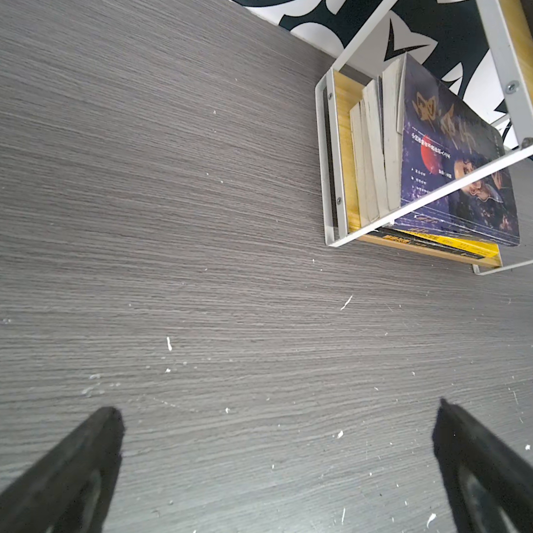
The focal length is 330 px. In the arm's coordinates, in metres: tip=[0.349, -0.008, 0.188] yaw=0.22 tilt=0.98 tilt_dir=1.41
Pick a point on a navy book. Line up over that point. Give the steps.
Navy book: pixel (451, 141)
Where the gripper would land: (156, 407)
Offset right in the picture ≈ 0.251 m
Offset up in the picture ≈ 0.240 m
Picture right, in the arm's axes = (cos(yaw), sin(yaw)) = (cos(0.22), sin(0.22)) = (0.976, 0.218)
Picture up, in the arm's axes = (-sin(yaw), cos(yaw)) = (-0.218, 0.976)
Move = offset right * picture right + offset up * picture up = 0.251 * (0.976, 0.218) + 0.240 * (-0.218, 0.976) = (0.193, 0.289) m
Target = tip + move = (0.349, -0.008) + (0.193, 0.289) = (0.542, 0.281) m
Distance to move = sqrt(0.193^2 + 0.289^2) = 0.348 m
Lined up to begin with (within 0.02 m)? 0.348 >= 0.02, so no
